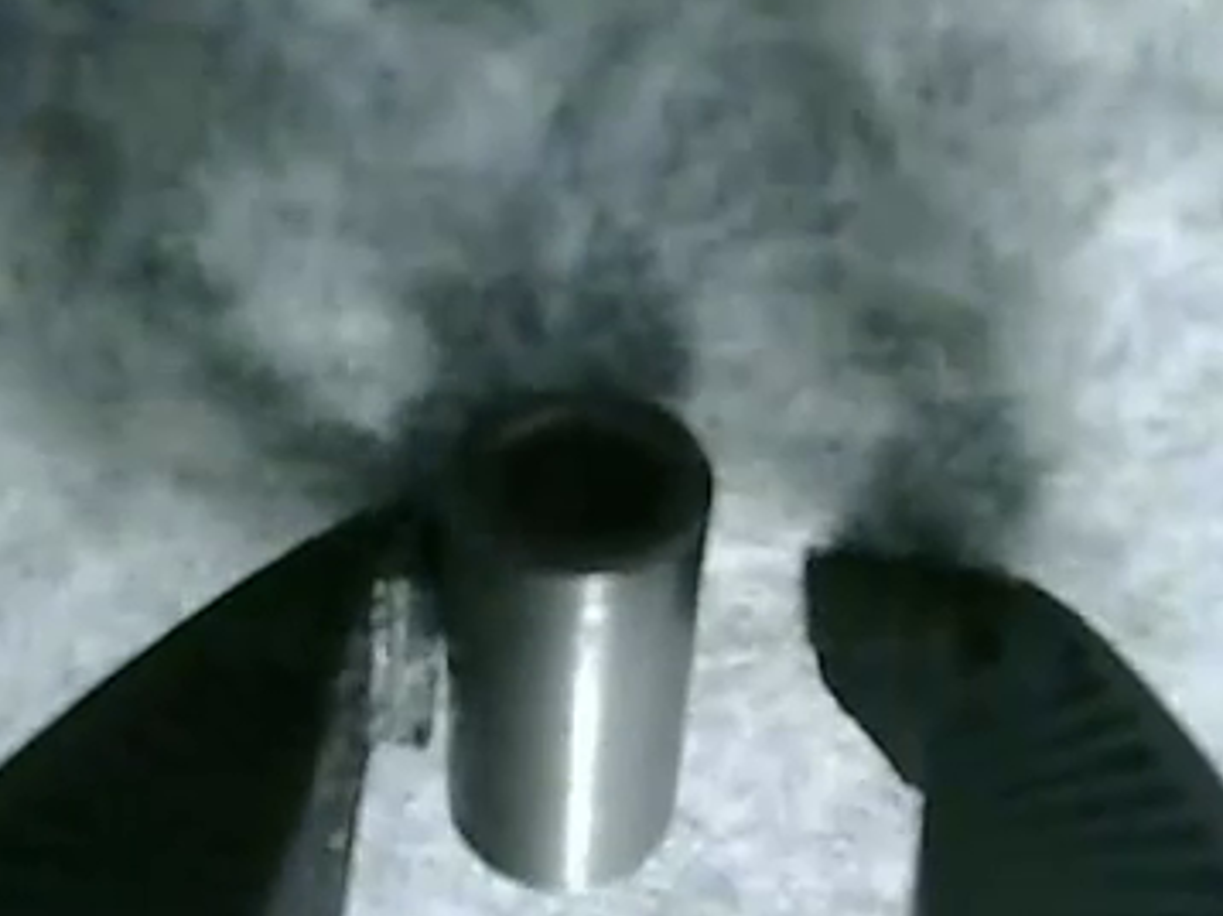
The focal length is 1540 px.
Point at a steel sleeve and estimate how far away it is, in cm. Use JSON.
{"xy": [568, 681], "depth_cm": 9.6}
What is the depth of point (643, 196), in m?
0.087
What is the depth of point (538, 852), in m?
0.110
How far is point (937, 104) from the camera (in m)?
0.081
